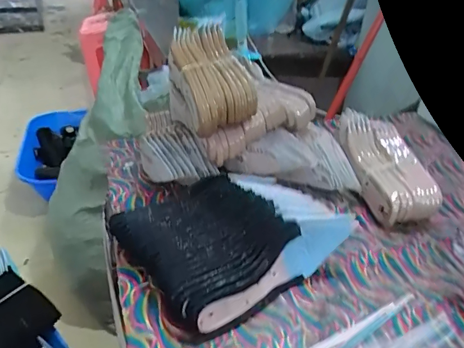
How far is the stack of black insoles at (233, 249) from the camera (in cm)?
55.6
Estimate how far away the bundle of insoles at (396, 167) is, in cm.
71.5
